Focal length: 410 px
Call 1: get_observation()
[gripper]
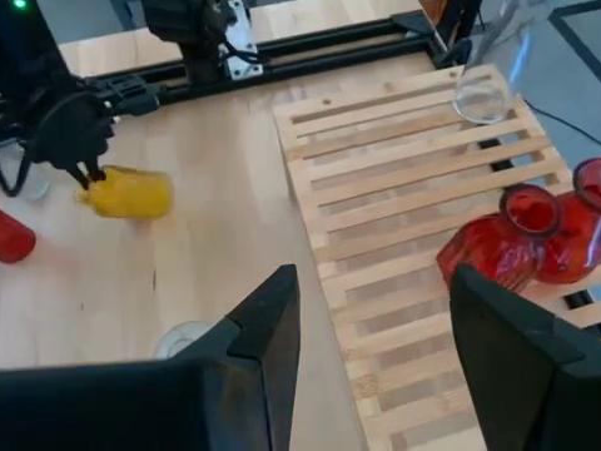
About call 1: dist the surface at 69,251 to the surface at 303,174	359 millimeters
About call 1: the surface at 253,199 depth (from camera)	569 millimeters
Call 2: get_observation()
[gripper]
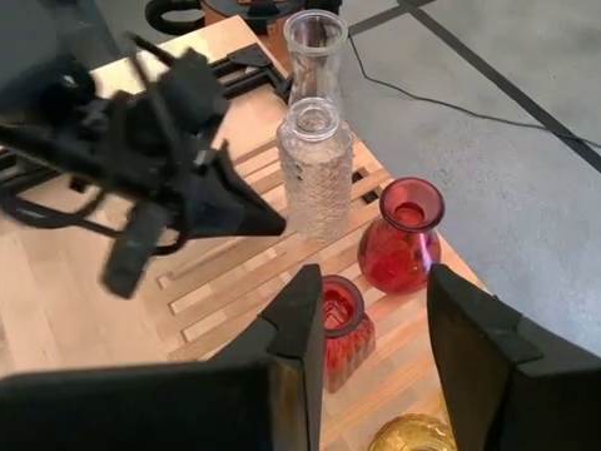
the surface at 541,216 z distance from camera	1462 millimeters
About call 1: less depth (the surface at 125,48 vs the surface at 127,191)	The surface at 127,191
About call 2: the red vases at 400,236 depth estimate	286 millimeters
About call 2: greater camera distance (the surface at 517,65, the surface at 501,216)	The surface at 517,65
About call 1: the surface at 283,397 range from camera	82 millimeters
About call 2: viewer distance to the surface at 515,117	1695 millimeters
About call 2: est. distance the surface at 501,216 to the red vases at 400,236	1372 millimeters
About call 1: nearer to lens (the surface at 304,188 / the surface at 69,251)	The surface at 304,188
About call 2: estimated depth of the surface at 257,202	310 millimeters
